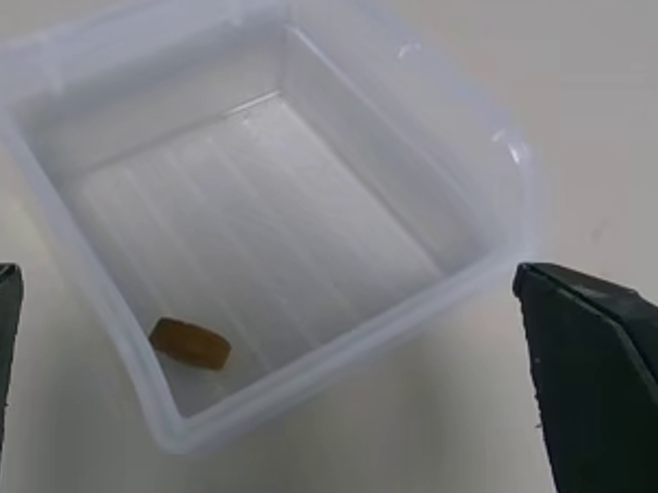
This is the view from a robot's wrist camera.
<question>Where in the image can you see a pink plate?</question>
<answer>There isn't a pink plate in this view.</answer>
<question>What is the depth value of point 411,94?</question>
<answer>26 cm.</answer>
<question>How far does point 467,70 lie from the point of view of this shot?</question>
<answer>Looks like 27 cm.</answer>
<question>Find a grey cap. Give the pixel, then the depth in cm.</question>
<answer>I'd need a view that shows the grey cap, and this one doesn't.</answer>
